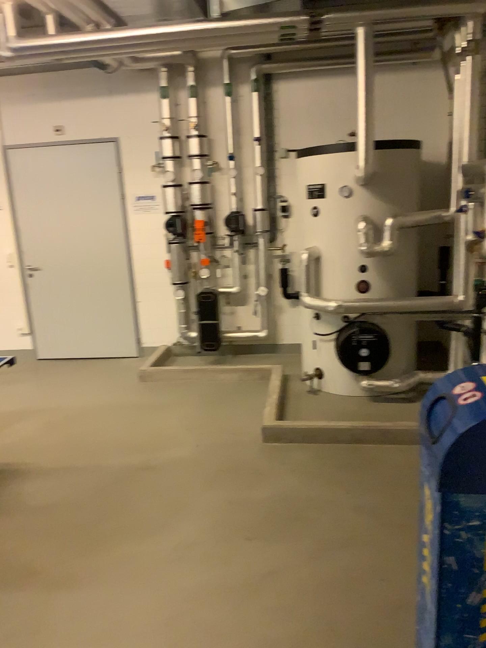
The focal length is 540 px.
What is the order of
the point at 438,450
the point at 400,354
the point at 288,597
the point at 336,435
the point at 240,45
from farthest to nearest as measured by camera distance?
1. the point at 400,354
2. the point at 240,45
3. the point at 336,435
4. the point at 288,597
5. the point at 438,450

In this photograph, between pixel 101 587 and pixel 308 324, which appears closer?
pixel 101 587

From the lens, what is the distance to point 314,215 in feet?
13.7

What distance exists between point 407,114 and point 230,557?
136 inches

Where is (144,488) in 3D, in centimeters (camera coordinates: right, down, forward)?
(-57, 100, 313)

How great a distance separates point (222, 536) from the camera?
2.66m

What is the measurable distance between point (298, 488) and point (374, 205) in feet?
7.19

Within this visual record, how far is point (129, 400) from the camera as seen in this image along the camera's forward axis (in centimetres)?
453

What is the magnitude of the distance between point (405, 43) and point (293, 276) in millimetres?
1834

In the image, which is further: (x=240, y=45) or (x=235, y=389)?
(x=235, y=389)

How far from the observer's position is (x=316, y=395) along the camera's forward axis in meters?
4.36

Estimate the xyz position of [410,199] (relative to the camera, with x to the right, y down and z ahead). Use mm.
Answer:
(1273, -885, 4082)

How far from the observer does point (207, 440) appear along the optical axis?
3727 millimetres

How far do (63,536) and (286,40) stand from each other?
11.2ft

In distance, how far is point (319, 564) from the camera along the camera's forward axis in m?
2.42

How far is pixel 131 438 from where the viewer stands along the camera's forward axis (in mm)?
3816

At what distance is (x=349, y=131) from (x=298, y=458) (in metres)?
2.28

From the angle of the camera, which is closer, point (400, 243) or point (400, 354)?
point (400, 243)

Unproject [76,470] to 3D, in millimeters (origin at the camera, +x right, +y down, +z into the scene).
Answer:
(-1041, 966, 3385)

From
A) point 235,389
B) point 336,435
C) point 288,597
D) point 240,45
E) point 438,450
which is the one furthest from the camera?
point 235,389

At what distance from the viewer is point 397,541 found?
2.54 m

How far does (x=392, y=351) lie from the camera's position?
171 inches

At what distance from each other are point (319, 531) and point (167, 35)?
326 centimetres
